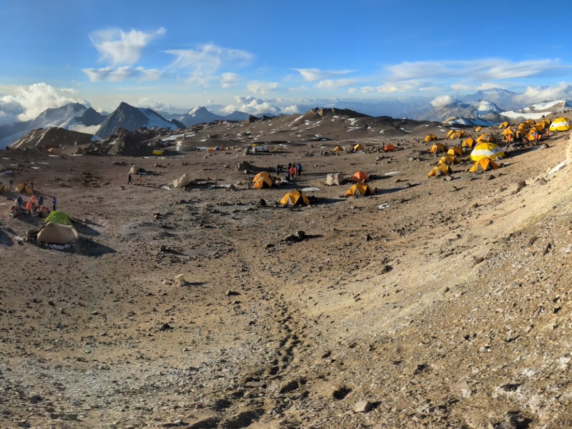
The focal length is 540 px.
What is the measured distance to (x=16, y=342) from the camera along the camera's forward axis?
54.7ft

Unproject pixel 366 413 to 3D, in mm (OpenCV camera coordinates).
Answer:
(1524, 3830, 10534)

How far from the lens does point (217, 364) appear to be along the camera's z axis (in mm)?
14853

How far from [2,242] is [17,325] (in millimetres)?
11580

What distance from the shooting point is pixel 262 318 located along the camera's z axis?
1833 centimetres

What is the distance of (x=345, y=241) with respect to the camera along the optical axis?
27.8m

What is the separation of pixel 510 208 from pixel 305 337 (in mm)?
11955

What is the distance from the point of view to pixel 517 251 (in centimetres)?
1550

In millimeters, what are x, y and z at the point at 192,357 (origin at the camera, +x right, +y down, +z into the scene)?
(-2725, 4131, 15620)

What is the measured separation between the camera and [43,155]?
68.9m

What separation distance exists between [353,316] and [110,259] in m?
15.0

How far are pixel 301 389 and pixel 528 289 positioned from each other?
18.9 feet

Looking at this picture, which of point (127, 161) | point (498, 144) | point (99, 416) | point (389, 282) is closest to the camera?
point (99, 416)

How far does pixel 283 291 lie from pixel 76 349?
8027 mm

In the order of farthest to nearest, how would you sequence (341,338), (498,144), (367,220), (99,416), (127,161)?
(127,161)
(498,144)
(367,220)
(341,338)
(99,416)

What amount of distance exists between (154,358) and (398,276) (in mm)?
8815

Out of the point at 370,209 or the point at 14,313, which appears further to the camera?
the point at 370,209

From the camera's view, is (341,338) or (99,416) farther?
(341,338)

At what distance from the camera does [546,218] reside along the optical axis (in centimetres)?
1773

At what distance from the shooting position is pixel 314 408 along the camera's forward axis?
11.4m

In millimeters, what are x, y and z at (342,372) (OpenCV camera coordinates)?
(1314, 3728, 12848)

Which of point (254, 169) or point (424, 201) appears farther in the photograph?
point (254, 169)

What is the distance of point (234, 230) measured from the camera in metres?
32.6
